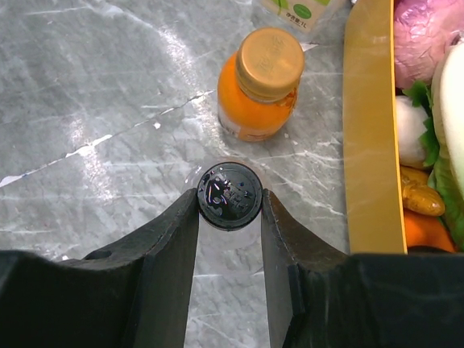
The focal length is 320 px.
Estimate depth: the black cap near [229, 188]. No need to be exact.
14 centimetres
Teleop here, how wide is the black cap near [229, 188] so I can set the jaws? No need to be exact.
3 centimetres
